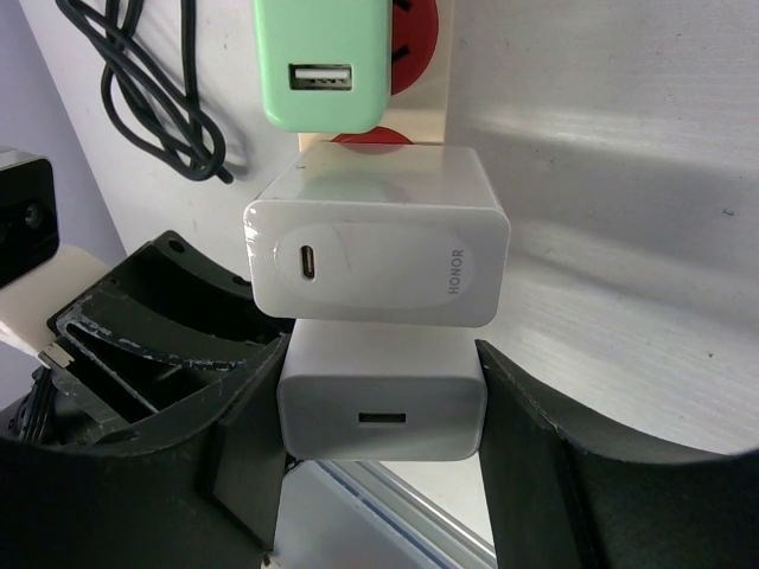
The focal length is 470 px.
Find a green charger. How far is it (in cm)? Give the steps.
Pixel: (323, 48)
Edge pixels: (259, 66), (389, 66)
Size in the image = 389 - 259 = 130 px
Actual size ≈ 3.0 cm
Depth = focal length × actual size / size in the image = 470 × 3.0 / 130 = 10.8 cm
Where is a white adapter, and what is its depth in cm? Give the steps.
Pixel: (370, 231)
Edge pixels: (245, 229), (508, 238)
Size in the image = √((508 - 245)² + (238 - 229)²) = 263 px
Actual size ≈ 5.7 cm
Depth = focal length × actual size / size in the image = 470 × 5.7 / 263 = 10.2 cm
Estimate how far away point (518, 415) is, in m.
0.09
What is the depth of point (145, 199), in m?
0.47
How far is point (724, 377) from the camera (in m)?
0.15
